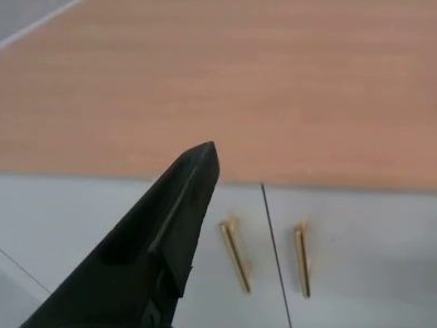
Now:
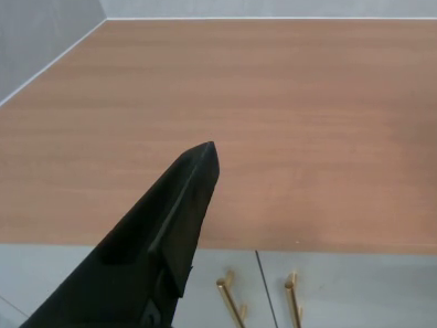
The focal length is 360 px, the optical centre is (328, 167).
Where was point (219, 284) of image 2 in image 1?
[222, 225]
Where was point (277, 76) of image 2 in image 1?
[290, 26]
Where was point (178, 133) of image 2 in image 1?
[182, 73]
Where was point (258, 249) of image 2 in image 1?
[264, 181]
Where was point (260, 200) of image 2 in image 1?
[269, 135]
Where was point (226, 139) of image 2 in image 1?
[234, 79]
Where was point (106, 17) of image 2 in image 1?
out of view
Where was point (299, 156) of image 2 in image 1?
[312, 95]
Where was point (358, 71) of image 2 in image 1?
[376, 22]
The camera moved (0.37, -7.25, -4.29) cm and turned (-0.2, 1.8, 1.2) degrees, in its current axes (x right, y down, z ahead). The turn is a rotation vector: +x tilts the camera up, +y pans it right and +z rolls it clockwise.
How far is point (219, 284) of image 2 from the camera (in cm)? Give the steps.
In image 1: (222, 225)
Lens distortion: small
With the camera's turn undone = (222, 225) rotated by (0.2, -1.8, -1.2) degrees = (211, 227)
Disparity in y = 227 - 284 = -57 px
Pixels from centre = 227 - 167 = 60 px
Depth = (focal length × move down - pixels from centre × move ahead) / disparity = (360 × (-7.25) - 60 × (-4.29)) / (-57) = (-2610 - (-257.4)) / (-57) = -2352.6 / (-57) = 41.3 cm
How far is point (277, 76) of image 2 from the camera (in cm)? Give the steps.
In image 1: (290, 26)
Lens distortion: small
With the camera's turn undone = (290, 26) rotated by (0.2, -1.8, -1.2) degrees = (275, 25)
Disparity in y = 25 - 76 = -51 px
Pixels from centre = 25 - 167 = -142 px
Depth = (focal length × move down - pixels from centre × move ahead) / disparity = (360 × (-7.25) - (-142) × (-4.29)) / (-51) = (-2610 - 609.18) / (-51) = -3219.18 / (-51) = 63.1 cm
